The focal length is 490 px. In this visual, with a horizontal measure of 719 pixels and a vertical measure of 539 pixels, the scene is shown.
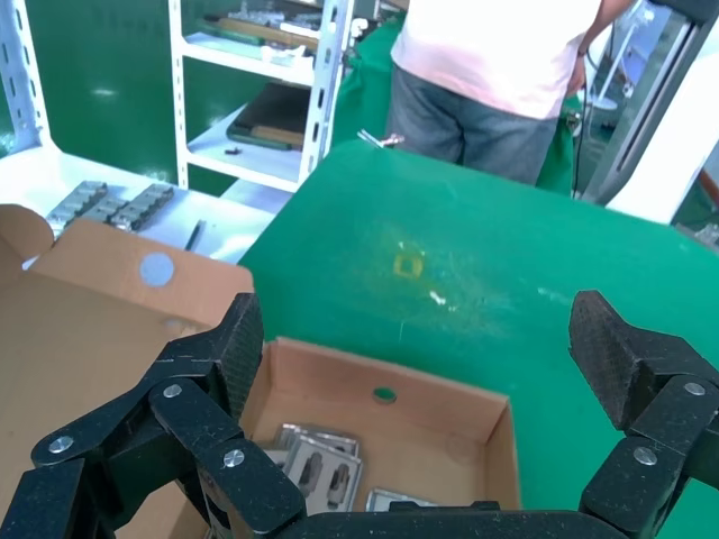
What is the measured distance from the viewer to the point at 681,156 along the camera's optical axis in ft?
5.030

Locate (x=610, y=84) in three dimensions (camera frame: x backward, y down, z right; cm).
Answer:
(-415.7, -161.1, 218.9)

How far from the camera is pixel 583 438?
0.386 meters

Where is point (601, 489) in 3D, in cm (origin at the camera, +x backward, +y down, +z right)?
(-7.5, 3.5, 3.9)

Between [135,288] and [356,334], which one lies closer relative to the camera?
[135,288]

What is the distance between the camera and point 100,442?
3.70 inches

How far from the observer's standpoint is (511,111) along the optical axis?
2.883 ft

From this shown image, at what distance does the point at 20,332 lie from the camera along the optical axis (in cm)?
30.3

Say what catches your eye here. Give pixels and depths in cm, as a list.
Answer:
- box (431,394): 35.0 cm
- person (499,79): 84.7 cm
- plates (321,472): 30.7 cm

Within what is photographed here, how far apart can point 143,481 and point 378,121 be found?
1.181m

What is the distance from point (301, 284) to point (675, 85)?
1.547 metres

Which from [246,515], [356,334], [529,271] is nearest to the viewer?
[246,515]

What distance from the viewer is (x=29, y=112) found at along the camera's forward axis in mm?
761

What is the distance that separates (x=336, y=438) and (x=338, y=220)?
0.288m

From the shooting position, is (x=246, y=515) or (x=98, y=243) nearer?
(x=246, y=515)

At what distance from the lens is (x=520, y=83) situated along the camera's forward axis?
84.4cm

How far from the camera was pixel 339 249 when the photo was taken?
0.525 metres

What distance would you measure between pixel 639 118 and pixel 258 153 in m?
1.286
